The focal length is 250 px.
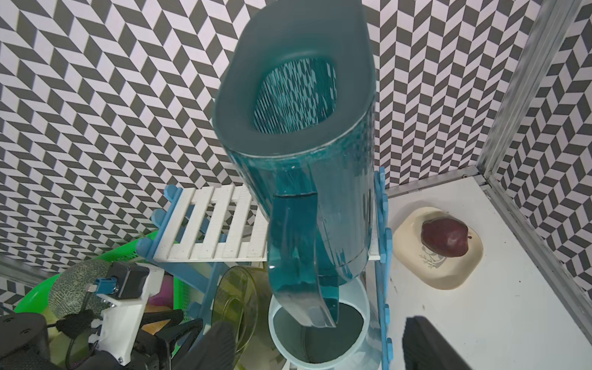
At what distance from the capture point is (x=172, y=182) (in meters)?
0.50

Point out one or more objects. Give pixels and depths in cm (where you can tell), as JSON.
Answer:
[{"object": "shelf rack", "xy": [205, 254], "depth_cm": 29.1}, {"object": "teal can", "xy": [343, 189]}]

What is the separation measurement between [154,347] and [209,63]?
34.4 centimetres

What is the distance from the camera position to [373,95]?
12.1 centimetres

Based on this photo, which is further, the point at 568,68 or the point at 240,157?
the point at 568,68

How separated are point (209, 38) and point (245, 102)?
24.4 cm

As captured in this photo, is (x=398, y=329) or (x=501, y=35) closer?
(x=501, y=35)

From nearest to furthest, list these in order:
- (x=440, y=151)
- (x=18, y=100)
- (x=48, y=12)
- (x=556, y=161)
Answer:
1. (x=48, y=12)
2. (x=18, y=100)
3. (x=556, y=161)
4. (x=440, y=151)

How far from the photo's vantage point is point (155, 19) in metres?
0.30

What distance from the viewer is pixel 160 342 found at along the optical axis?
0.31m

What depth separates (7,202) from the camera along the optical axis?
468mm

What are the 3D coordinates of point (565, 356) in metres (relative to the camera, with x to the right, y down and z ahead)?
(0.415, 0.246, 0.405)

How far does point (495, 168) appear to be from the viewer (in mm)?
569

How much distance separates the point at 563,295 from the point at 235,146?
0.62 metres

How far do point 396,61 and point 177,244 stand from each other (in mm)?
395

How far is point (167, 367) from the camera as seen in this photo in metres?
0.30

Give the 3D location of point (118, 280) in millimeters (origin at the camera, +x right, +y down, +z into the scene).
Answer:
(-186, 94, 263)

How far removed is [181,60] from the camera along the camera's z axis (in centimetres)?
34.0
